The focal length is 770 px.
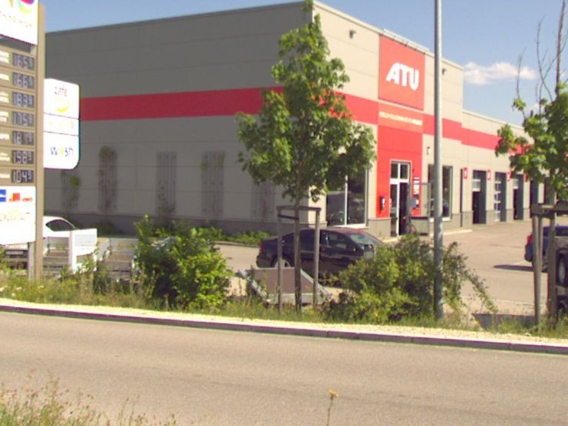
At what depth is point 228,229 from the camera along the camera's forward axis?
30.5 m

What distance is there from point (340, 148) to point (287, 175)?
112cm

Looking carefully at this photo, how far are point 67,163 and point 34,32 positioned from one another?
2.86m

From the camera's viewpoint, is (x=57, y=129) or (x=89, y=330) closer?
(x=89, y=330)

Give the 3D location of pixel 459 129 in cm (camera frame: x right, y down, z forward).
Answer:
(998, -465, 4334)

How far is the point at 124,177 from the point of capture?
33.4 metres

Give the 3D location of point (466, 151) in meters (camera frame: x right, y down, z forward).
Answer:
(11.38, -3.75, 47.62)

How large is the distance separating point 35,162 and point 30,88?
147cm

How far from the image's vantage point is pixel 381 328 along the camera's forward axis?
9.46 m

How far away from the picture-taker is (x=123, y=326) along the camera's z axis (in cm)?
1048

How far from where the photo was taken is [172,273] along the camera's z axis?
565 inches

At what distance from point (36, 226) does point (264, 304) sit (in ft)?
17.7

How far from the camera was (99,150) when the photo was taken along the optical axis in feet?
112

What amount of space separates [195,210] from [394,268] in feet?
68.6

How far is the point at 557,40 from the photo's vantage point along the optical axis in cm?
1078

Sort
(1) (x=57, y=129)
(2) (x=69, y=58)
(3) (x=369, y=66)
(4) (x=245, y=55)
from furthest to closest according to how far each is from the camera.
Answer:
(2) (x=69, y=58), (3) (x=369, y=66), (4) (x=245, y=55), (1) (x=57, y=129)

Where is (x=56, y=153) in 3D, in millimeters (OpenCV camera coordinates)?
(-4891, -1249, 16611)

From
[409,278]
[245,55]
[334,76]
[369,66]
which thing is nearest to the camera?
[409,278]

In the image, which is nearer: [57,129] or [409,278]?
[409,278]

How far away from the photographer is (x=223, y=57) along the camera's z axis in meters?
30.6

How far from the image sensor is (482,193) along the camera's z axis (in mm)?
51487

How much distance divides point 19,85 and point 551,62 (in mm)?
10242

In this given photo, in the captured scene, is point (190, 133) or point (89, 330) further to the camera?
point (190, 133)
